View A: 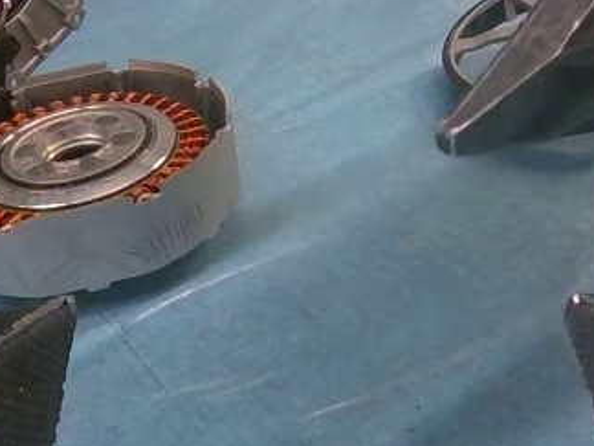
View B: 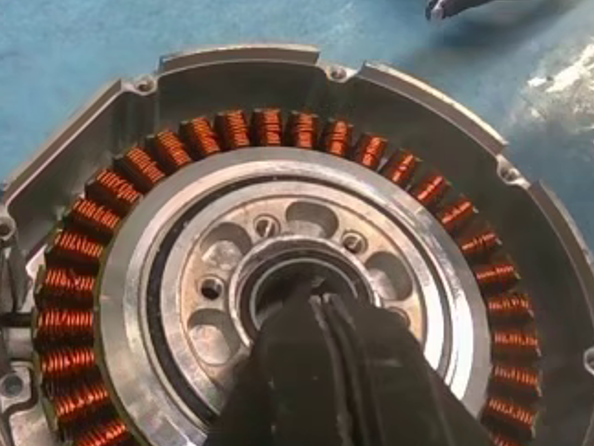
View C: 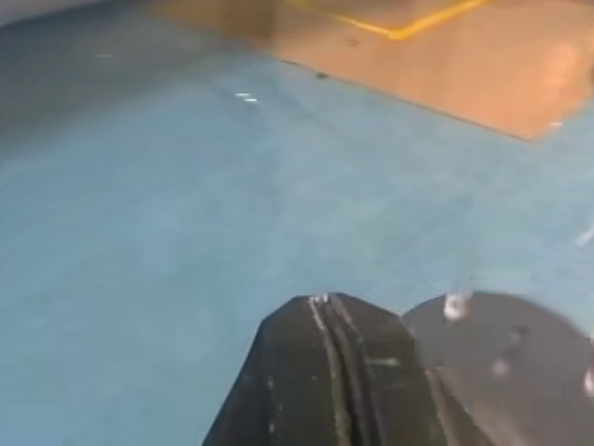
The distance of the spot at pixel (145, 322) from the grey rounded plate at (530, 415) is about 178 mm.
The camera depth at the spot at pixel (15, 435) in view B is 96 mm.
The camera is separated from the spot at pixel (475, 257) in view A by 189 mm.
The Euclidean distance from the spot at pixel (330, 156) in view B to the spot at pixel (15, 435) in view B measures 67 mm.
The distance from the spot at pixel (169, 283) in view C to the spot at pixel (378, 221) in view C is 101 mm.
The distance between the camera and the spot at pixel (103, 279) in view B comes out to 106 mm.
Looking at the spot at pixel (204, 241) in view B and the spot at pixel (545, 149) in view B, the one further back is the spot at pixel (545, 149) in view B.
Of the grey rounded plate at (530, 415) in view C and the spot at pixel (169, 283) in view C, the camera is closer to the grey rounded plate at (530, 415) in view C.
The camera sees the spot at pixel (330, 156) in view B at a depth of 126 mm.
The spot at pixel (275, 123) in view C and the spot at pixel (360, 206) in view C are 95 mm apart.
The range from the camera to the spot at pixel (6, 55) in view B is 159 mm.
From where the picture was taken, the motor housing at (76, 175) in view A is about 194 mm away.
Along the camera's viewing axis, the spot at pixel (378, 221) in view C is 329 mm out.
